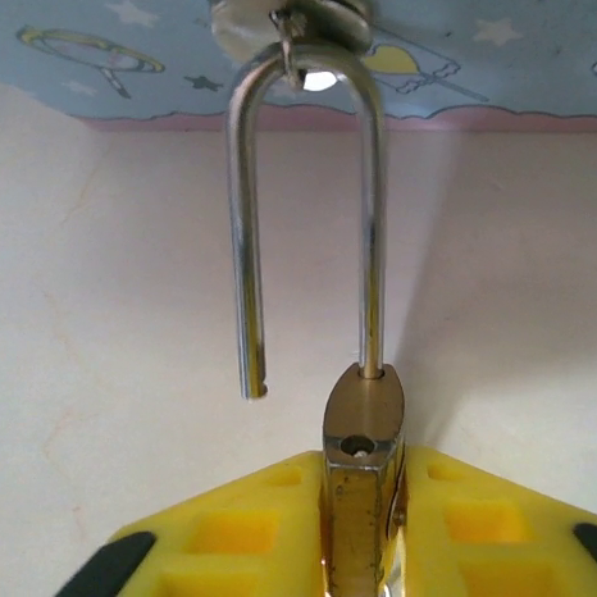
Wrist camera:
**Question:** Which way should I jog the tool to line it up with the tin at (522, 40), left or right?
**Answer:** right

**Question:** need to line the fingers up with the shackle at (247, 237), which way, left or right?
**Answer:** left

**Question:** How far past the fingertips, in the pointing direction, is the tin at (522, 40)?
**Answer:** approximately 8 millimeters

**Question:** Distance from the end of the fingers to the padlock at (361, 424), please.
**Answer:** approximately 18 millimeters

